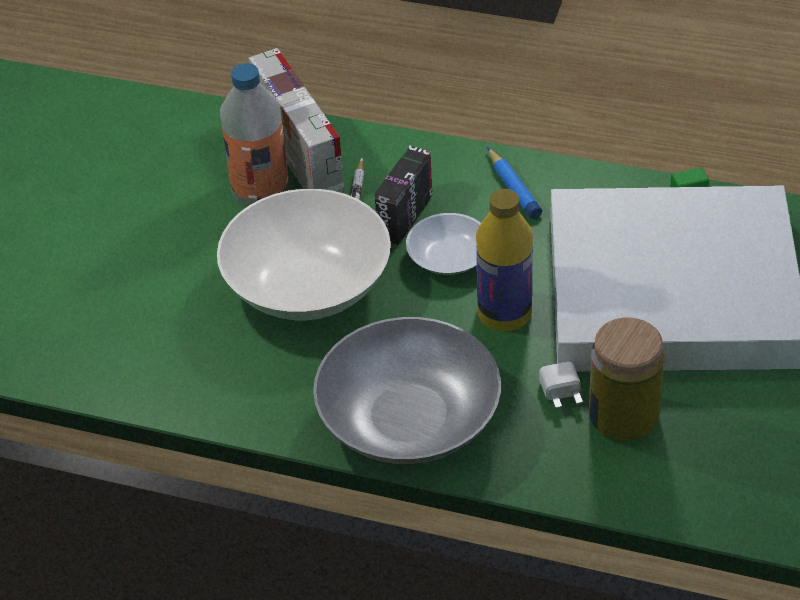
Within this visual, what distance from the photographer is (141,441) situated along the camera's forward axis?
6.291ft

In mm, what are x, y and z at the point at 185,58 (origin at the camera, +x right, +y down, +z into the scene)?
(-398, -448, 3438)

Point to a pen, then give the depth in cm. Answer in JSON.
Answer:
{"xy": [358, 181], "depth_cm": 212.4}

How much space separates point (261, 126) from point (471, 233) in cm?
26.0

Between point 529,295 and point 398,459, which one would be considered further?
point 529,295

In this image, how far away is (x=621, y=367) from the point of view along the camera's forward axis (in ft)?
5.84

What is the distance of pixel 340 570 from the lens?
161.0cm

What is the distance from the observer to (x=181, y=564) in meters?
1.68

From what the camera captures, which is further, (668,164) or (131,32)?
(131,32)

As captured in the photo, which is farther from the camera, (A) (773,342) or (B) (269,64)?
(B) (269,64)

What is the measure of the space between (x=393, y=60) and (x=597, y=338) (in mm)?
1687

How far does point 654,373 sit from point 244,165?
54.7cm

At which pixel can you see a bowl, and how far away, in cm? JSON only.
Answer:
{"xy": [444, 243], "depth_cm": 205.8}

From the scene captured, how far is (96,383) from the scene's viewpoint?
6.375 ft

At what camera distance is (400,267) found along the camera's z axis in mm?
2041

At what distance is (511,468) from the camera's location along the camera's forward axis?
6.041 ft

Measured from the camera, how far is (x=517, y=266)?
190.2 cm

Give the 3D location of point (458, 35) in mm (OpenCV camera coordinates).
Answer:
(109, -492, 3449)

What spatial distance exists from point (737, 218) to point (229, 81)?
156.8 cm
